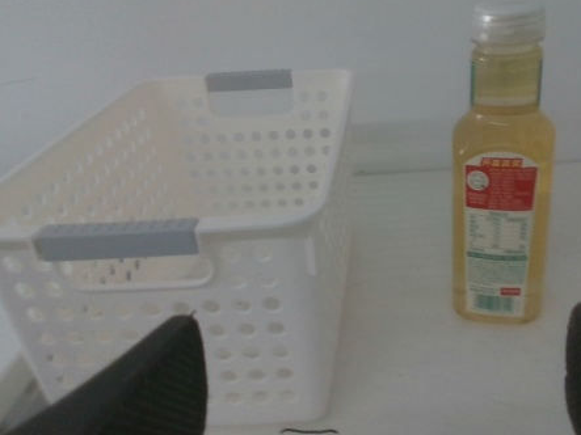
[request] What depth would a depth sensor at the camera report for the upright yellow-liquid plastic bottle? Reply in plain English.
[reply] Roughly 13.4 inches.
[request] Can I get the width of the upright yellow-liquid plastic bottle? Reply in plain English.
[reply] 2.2 inches
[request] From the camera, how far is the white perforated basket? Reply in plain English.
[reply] Its depth is about 10.1 inches.
